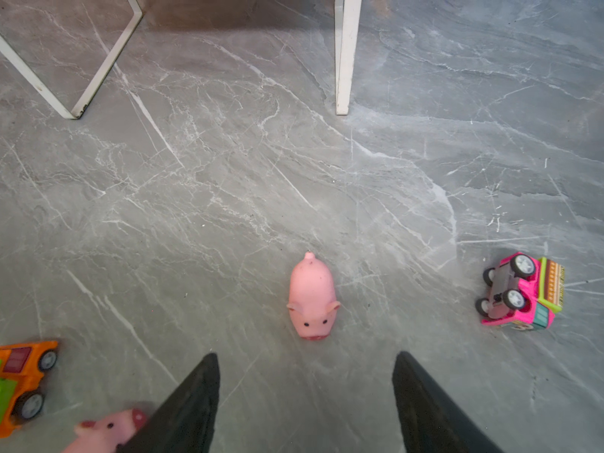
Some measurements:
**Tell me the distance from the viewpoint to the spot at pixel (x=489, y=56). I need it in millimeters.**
292 millimeters

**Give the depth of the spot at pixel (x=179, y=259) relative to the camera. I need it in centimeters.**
19.8 centimeters

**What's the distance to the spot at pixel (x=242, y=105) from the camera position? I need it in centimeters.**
27.2 centimeters

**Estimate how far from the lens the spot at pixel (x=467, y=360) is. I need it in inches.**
6.2 inches

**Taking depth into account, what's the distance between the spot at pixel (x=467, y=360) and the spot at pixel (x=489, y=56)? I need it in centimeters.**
32.2 centimeters

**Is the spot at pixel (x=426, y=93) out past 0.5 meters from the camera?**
no

